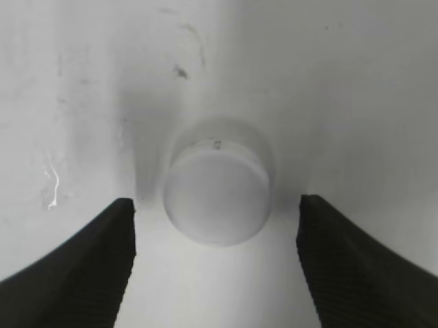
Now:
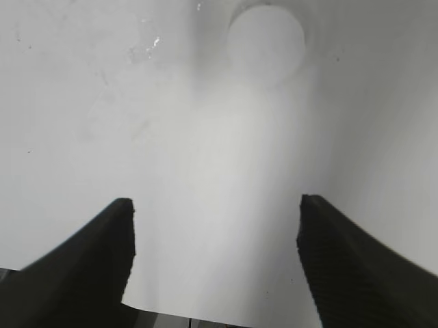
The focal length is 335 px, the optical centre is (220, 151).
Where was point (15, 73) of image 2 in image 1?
out of view
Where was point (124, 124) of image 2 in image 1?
hidden
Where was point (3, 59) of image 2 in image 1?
out of view
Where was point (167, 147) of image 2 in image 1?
hidden
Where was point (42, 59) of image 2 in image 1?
out of view
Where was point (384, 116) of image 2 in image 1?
hidden
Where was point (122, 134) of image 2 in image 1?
hidden
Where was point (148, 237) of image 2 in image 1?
out of view
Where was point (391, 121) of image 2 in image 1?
hidden
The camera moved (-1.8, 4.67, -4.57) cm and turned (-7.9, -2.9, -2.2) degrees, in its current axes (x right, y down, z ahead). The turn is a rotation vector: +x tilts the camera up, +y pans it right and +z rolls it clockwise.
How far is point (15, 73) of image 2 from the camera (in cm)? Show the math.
Same point in image 1: out of view, so can't triangulate
Depth ≈ 19.7 cm
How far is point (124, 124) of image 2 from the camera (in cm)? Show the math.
Same point in image 1: hidden, so can't triangulate
Depth ≈ 20.1 cm
